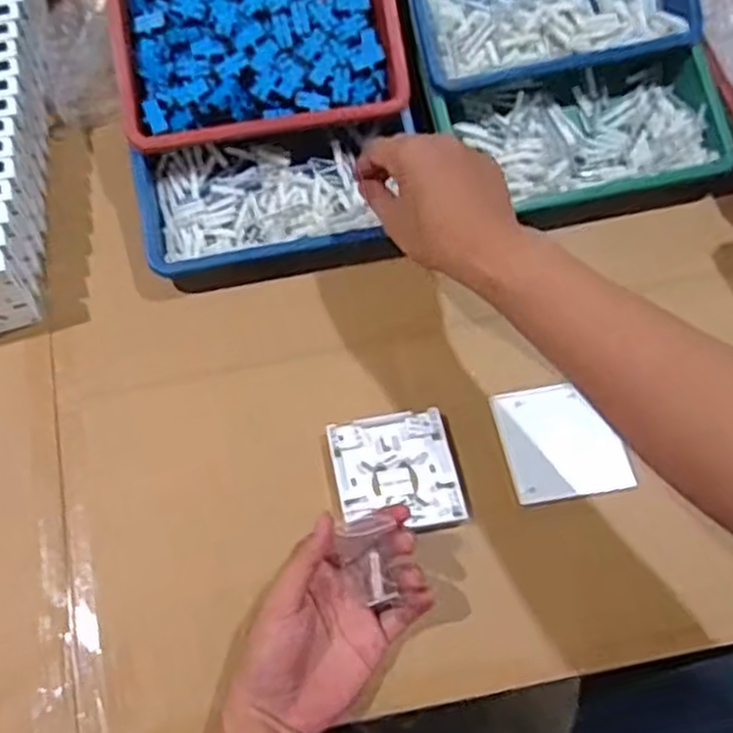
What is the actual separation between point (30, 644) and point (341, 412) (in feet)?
0.939

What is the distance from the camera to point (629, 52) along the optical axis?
688 millimetres

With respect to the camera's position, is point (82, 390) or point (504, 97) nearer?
point (82, 390)

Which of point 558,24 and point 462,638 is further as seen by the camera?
point 558,24

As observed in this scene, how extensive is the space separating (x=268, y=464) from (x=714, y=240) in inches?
16.42

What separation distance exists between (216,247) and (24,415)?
20.9 centimetres

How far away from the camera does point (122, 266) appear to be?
63.7 centimetres

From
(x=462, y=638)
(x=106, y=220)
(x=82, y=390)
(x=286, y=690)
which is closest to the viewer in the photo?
(x=286, y=690)

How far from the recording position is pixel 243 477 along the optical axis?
606mm

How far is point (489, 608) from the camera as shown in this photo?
54.3cm

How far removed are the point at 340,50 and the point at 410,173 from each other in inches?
7.31

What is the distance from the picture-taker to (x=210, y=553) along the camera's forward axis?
0.582 meters

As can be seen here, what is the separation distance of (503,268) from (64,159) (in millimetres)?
430

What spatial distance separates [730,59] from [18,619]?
30.33 inches

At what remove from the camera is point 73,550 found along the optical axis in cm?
54.3

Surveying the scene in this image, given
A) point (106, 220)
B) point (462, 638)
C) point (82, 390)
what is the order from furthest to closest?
1. point (106, 220)
2. point (82, 390)
3. point (462, 638)

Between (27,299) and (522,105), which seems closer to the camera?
(27,299)

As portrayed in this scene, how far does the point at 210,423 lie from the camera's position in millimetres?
611

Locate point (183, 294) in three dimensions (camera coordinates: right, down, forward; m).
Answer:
(-0.160, -0.062, 0.634)

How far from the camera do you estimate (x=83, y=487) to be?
565 millimetres

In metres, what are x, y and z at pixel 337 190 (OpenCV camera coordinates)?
(-0.029, -0.150, 0.648)

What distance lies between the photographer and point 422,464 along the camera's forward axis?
1.891 ft

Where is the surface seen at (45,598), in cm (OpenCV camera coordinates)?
(-23.4, 16.7, 52.3)
